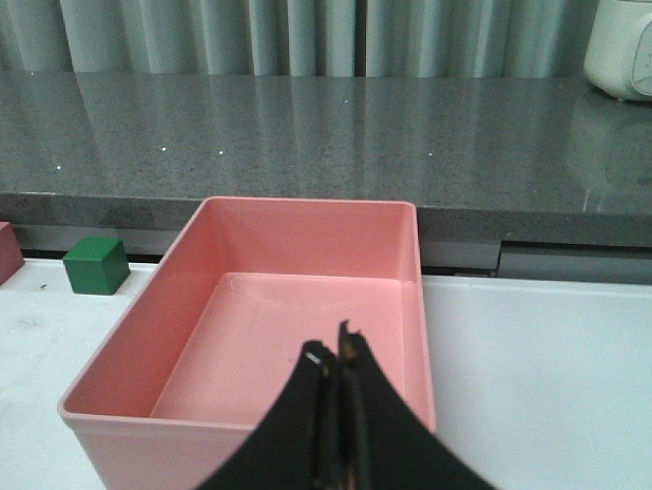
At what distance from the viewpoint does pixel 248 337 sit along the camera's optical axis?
21.11 inches

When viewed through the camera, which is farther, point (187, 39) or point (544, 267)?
point (187, 39)

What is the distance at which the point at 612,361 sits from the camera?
0.505 meters

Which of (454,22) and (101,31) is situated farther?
(101,31)

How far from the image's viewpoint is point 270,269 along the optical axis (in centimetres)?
63.2

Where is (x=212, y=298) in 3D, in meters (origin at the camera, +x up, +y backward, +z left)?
(-0.061, -0.595, 0.130)

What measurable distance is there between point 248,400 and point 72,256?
0.934 feet

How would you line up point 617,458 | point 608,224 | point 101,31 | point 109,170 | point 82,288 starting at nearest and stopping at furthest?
point 617,458, point 608,224, point 82,288, point 109,170, point 101,31

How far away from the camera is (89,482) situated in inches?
16.03

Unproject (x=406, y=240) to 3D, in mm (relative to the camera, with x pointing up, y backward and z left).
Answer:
(5, -572, -89)

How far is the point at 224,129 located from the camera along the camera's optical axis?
2.707ft

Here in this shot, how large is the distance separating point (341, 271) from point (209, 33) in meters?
0.758

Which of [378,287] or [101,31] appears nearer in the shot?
[378,287]

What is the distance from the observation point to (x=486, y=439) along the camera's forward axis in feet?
1.419

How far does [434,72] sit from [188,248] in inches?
31.65

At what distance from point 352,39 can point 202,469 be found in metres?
0.982

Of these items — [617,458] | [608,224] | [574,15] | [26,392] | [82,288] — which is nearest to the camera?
[617,458]

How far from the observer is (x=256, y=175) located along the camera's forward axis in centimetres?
66.8

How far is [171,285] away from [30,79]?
0.872 meters

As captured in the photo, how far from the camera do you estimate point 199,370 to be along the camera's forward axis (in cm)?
49.9

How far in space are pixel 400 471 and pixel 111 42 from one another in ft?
4.376

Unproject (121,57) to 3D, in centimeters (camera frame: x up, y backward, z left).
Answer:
(43.9, -121.9, 47.8)

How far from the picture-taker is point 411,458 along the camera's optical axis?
0.070 m
